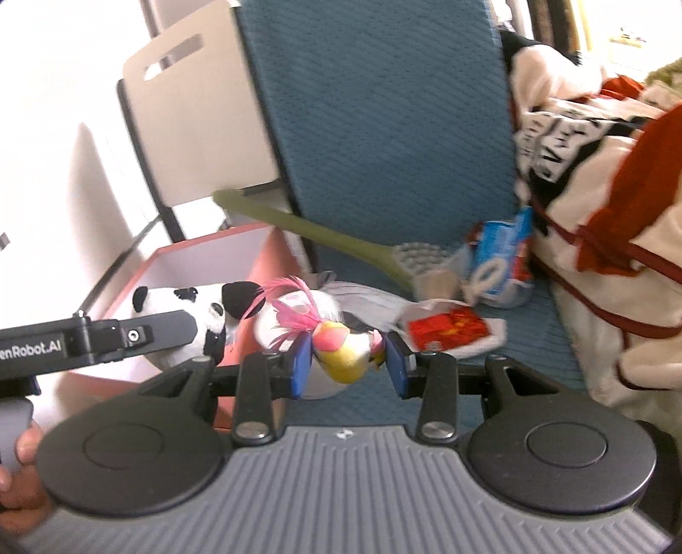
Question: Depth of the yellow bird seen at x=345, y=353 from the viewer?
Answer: About 5.1 in.

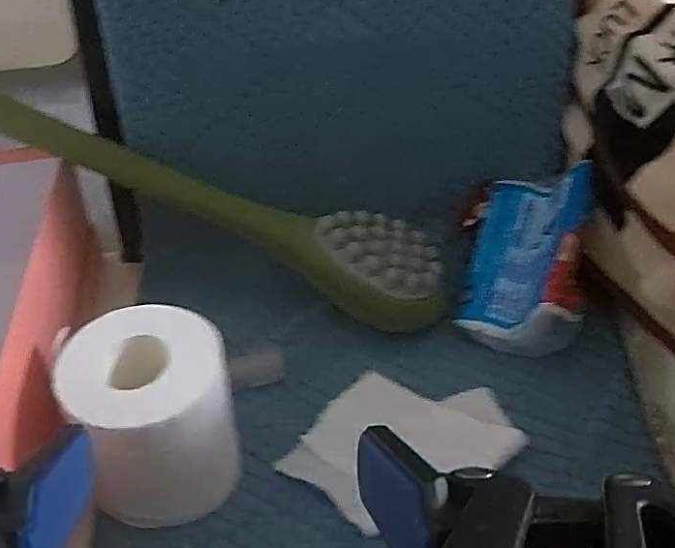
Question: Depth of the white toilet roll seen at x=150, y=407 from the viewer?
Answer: About 13.8 in.

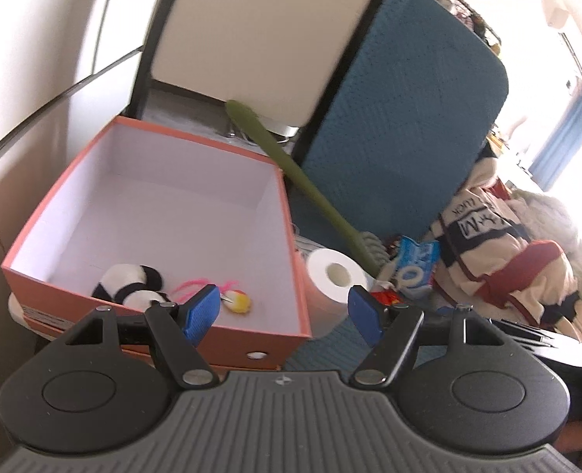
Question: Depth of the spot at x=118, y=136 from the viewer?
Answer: About 16.0 in.

